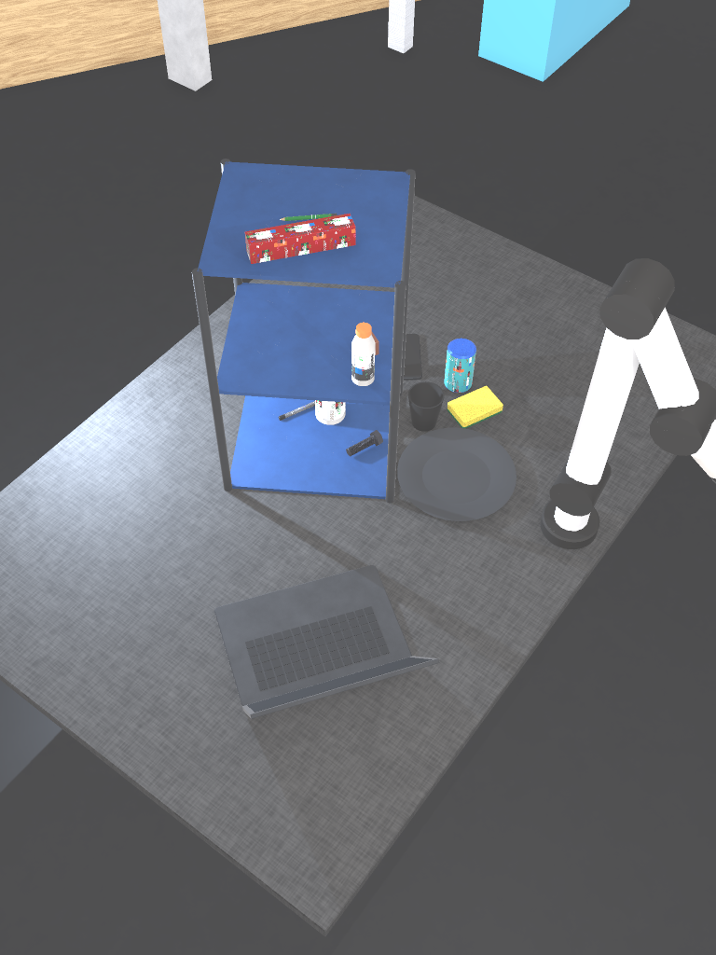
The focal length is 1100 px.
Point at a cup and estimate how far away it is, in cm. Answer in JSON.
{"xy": [425, 405], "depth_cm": 254.1}
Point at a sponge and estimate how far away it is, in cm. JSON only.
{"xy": [475, 407], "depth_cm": 253.8}
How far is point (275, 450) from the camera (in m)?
2.478
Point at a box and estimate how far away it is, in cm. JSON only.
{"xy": [300, 238], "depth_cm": 192.8}
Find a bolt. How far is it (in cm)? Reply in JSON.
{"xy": [365, 443], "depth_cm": 246.4}
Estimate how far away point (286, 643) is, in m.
2.172
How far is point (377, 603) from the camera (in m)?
2.230
